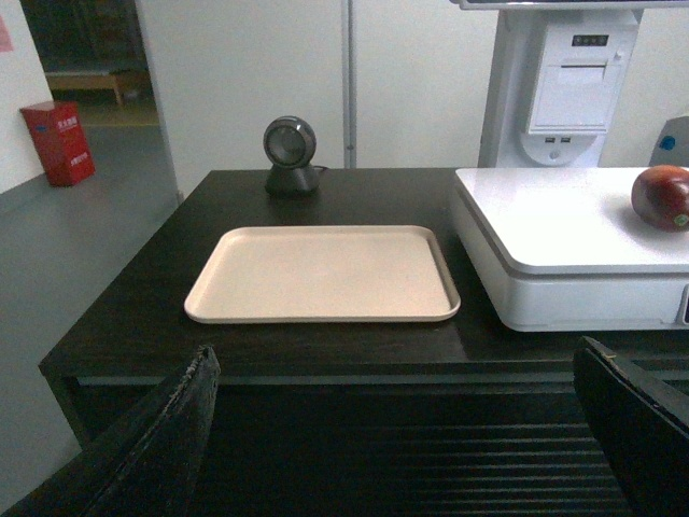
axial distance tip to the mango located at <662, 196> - 0.314 metres
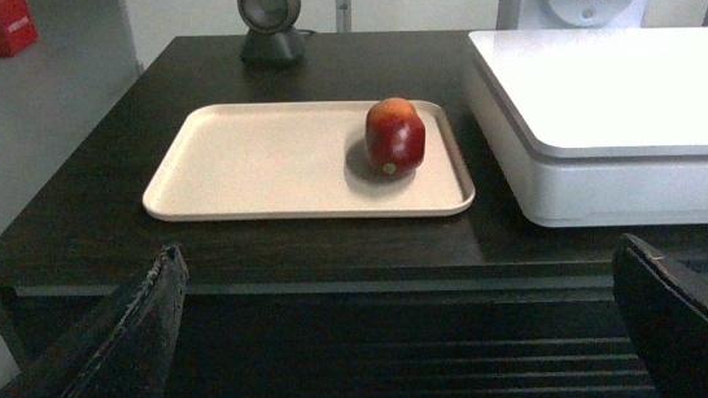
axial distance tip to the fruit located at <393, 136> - 0.344 metres
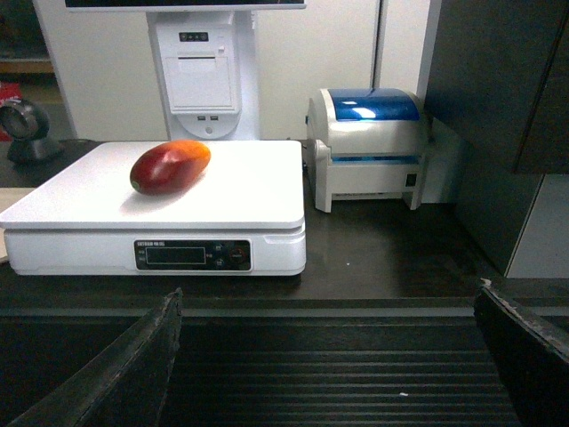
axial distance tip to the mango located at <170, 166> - 0.315 metres
